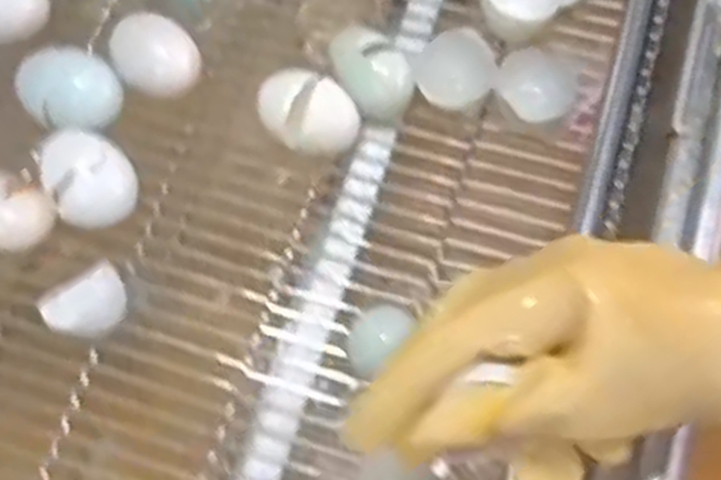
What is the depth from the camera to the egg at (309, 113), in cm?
57.3
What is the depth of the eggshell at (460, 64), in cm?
58.3
